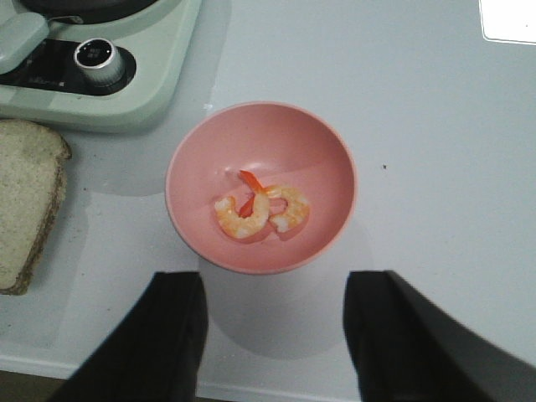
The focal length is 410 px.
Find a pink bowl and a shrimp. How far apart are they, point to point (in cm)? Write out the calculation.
Pink bowl: at (278, 141), depth ≈ 33.4 cm
Shrimp: at (295, 213), depth ≈ 32.2 cm
Gap across the image ≈ 6.0 cm
Depth gap = 33.4 - 32.2 = 1.2 cm
Distance = √(gap across the image² + depth gap²) = √(6.0² + 1.2²) = 6.1 cm
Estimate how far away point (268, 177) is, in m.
0.341
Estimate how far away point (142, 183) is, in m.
0.354
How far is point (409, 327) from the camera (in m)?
0.087
